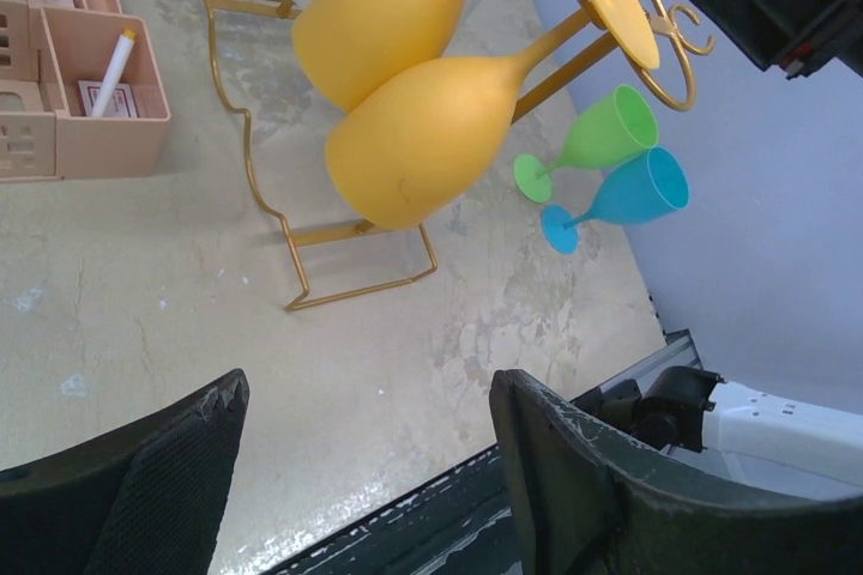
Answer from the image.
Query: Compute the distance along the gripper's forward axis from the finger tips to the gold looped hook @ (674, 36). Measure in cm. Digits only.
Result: 21.6
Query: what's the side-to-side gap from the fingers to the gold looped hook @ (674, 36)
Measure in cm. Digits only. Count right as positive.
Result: 15.7
